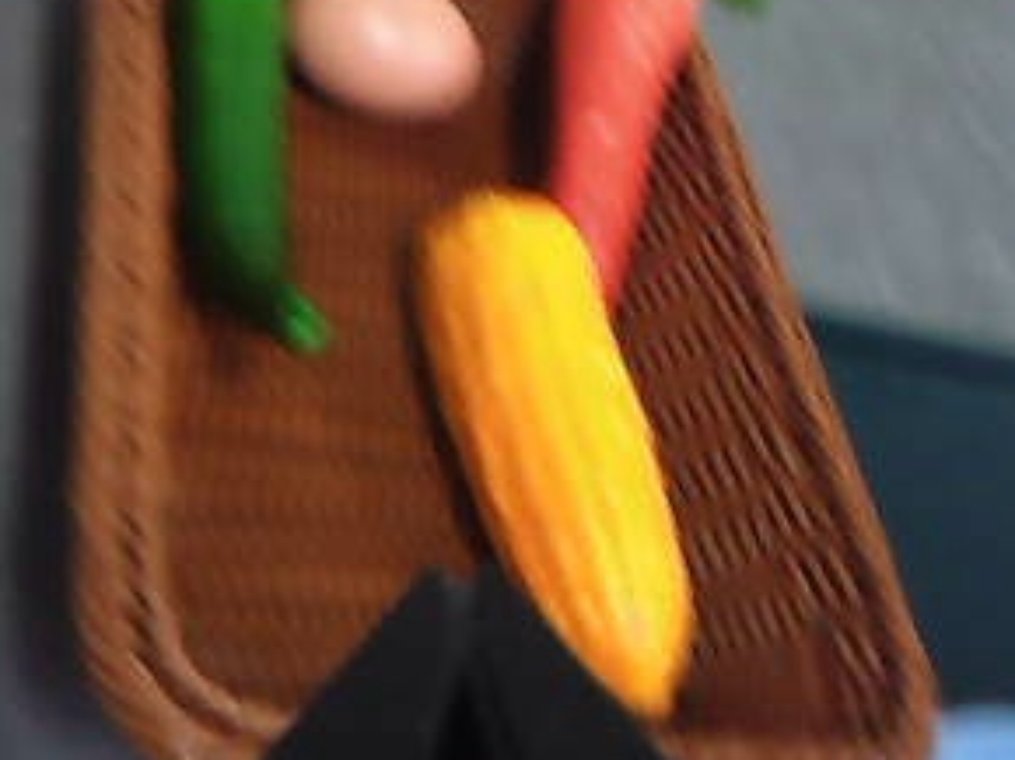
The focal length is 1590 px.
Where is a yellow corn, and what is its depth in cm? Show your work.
Location: (533, 383)
Endpoints: (470, 194), (646, 711)
Apparent size = √((646 - 470)² + (711 - 194)²) = 546 px
Physical size ≈ 13.9 cm
Depth = focal length · physical size / apparent size = 1590 · 13.9 / 546 = 40.5 cm
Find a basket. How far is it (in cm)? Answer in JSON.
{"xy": [264, 492], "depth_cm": 38.6}
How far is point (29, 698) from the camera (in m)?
0.334
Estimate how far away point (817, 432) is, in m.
0.406
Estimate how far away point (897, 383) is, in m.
0.538
